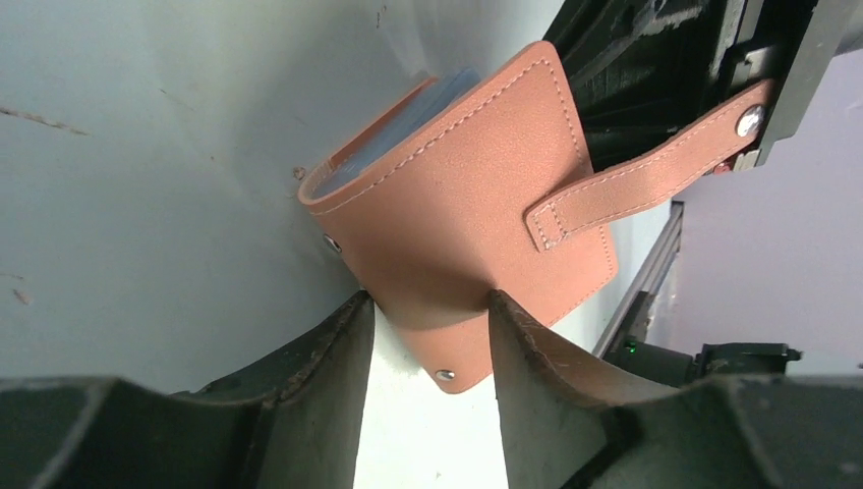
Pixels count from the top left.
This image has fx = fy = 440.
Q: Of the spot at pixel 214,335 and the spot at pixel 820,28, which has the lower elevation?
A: the spot at pixel 214,335
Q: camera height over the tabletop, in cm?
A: 10.8 centimetres
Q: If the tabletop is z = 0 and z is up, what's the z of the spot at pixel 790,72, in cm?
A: 10.6 centimetres
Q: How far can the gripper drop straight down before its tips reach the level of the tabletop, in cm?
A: 1.9 centimetres
